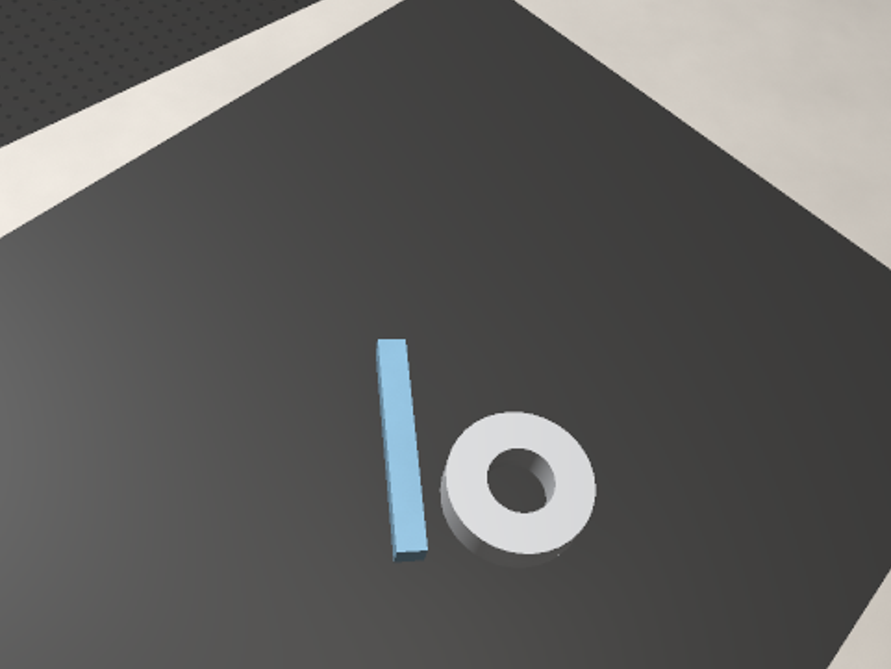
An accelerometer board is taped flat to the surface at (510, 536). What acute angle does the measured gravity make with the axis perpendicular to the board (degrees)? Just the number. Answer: 0
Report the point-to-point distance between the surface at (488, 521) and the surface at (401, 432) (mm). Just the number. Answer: 59
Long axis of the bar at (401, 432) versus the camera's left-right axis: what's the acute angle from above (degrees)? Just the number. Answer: 84
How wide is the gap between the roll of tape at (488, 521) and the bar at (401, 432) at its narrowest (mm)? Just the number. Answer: 11
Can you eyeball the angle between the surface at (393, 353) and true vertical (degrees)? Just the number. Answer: 90
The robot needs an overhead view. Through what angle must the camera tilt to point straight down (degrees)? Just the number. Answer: 33
